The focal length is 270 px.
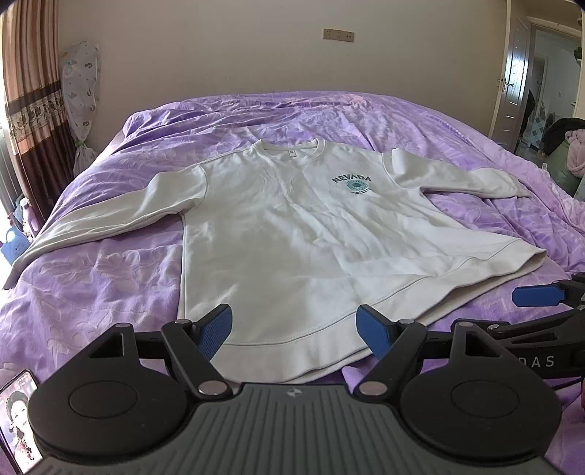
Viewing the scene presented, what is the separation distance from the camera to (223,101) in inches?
41.96

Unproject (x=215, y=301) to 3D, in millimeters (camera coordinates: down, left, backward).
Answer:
(64, 85, -284)

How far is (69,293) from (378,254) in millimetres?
432

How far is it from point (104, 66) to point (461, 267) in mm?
2272

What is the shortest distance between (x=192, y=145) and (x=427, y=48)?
2311mm

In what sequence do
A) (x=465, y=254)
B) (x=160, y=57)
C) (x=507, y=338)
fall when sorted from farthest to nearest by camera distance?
(x=160, y=57) → (x=465, y=254) → (x=507, y=338)

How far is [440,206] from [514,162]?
539mm

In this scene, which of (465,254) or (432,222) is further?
(432,222)

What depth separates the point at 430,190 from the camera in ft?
1.884

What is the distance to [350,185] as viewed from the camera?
1.880 feet

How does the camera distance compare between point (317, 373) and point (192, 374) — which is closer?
point (192, 374)

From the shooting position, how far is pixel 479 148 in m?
0.811

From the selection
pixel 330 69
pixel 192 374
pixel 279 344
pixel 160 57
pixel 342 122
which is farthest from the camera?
pixel 330 69

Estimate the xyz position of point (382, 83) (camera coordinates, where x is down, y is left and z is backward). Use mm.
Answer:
(-1360, -759, -1916)

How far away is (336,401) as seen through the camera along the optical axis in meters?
0.056

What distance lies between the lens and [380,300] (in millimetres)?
276

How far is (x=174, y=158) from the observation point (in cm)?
61.1

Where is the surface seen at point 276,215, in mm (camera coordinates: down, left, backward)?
(-50, 28, -470)

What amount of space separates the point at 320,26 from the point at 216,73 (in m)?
0.869

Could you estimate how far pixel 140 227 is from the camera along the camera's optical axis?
400 millimetres

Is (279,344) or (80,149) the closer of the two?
(279,344)

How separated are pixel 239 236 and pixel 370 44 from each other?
217.1cm

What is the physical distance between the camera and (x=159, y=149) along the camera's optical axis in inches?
24.55
